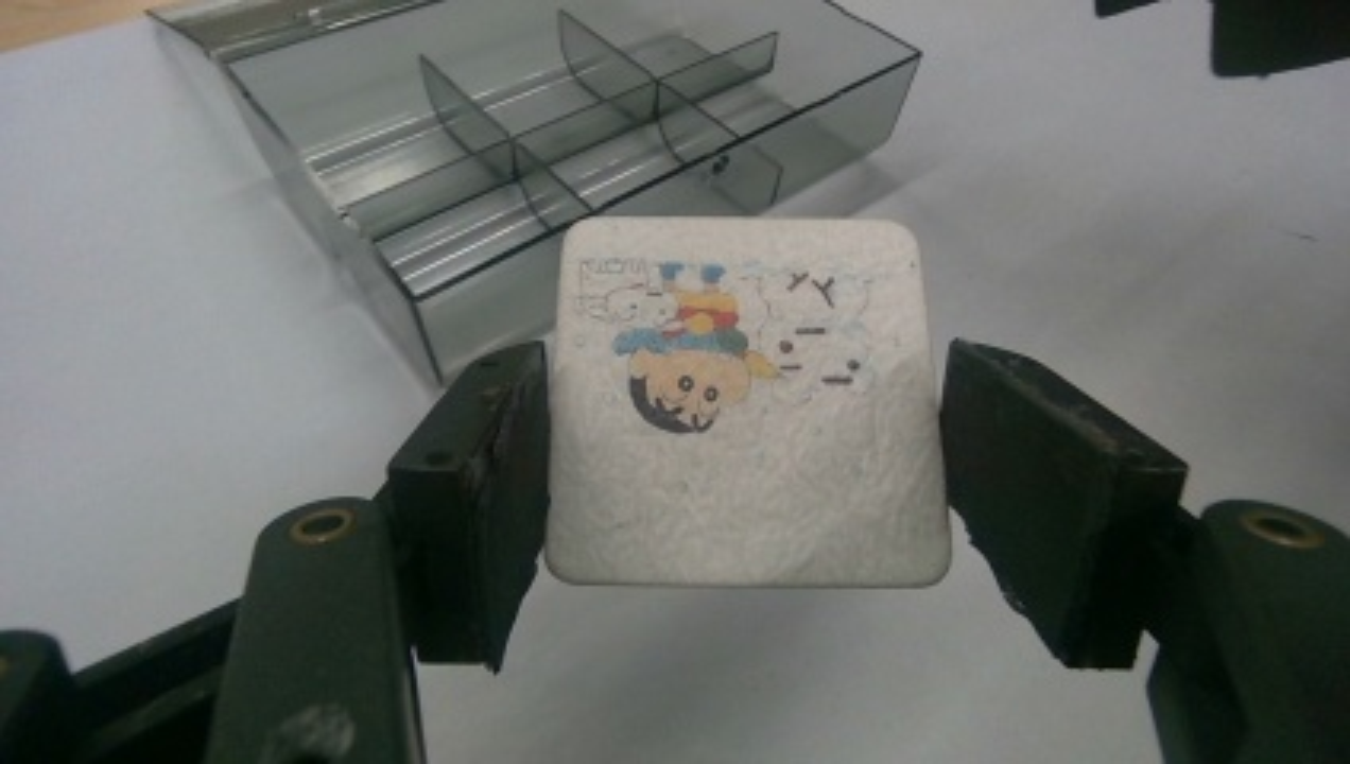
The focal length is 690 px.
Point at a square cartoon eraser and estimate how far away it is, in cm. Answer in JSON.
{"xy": [746, 456], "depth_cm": 8.9}
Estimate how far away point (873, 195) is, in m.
0.250
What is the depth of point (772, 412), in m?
0.090
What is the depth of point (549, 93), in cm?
26.9
